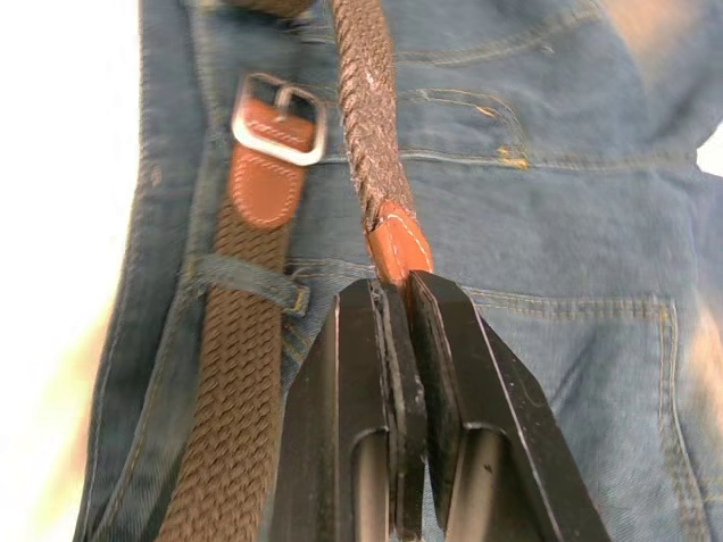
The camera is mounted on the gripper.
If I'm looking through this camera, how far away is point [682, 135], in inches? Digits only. 11.9
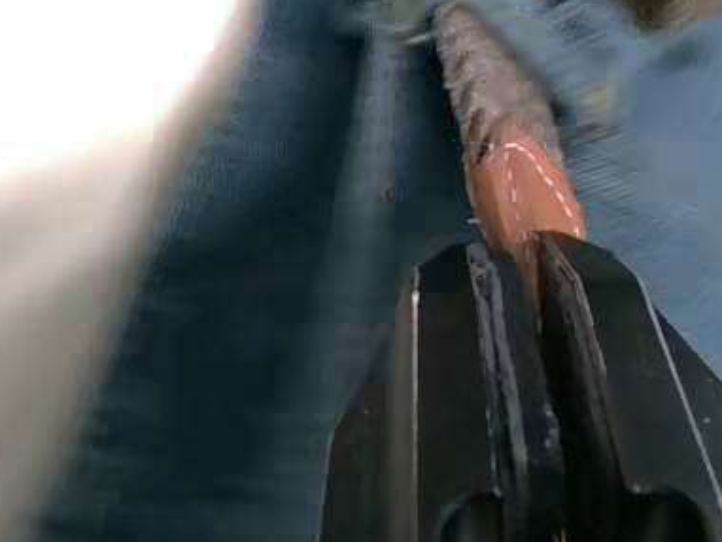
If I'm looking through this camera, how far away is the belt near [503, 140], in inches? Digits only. 3.7
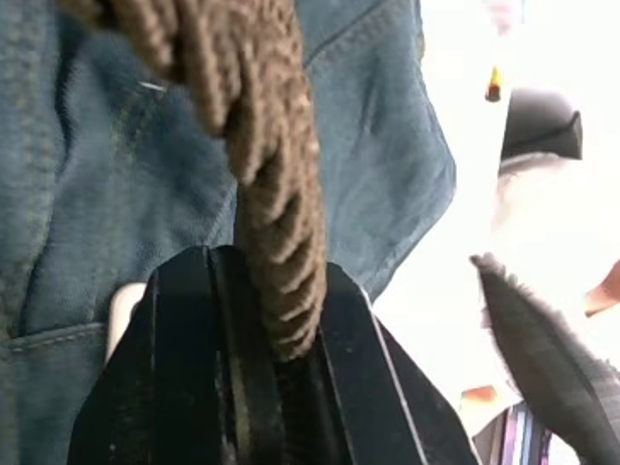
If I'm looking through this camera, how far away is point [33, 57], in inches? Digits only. 6.0
